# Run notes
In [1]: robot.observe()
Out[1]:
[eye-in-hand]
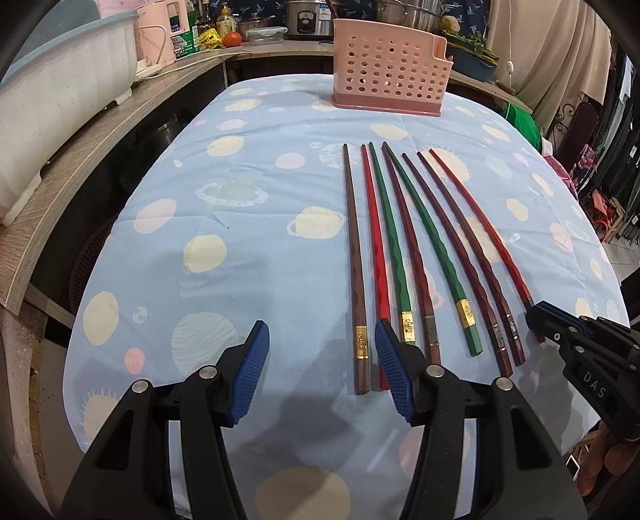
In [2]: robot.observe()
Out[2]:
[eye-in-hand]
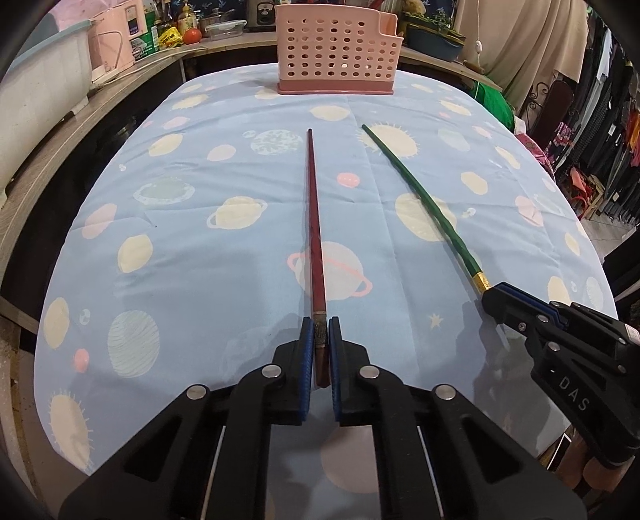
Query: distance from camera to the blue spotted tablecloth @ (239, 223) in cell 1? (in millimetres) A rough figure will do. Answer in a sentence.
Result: The blue spotted tablecloth @ (239, 223) in cell 1 sits 187 mm from the camera.
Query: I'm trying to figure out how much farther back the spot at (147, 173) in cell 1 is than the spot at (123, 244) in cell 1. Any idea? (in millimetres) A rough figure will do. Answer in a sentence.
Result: From the camera, the spot at (147, 173) in cell 1 is more distant than the spot at (123, 244) in cell 1 by 58 mm.
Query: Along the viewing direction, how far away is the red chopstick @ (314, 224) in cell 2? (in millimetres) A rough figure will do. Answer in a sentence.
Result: The range from the camera to the red chopstick @ (314, 224) in cell 2 is 168 mm.
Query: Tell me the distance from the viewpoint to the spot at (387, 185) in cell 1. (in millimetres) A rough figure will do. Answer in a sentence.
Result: From the lens, the spot at (387, 185) in cell 1 is about 217 mm away.
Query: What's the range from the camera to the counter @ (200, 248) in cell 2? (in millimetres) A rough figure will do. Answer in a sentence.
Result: From the lens, the counter @ (200, 248) in cell 2 is about 156 mm away.
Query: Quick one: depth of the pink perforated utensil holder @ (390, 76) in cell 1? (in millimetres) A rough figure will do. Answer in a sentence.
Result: The estimated depth of the pink perforated utensil holder @ (390, 76) in cell 1 from the camera is 277 mm.
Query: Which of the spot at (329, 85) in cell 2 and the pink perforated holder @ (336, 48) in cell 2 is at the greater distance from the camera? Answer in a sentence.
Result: When the spot at (329, 85) in cell 2 and the pink perforated holder @ (336, 48) in cell 2 are compared by camera distance, the farther is the spot at (329, 85) in cell 2.
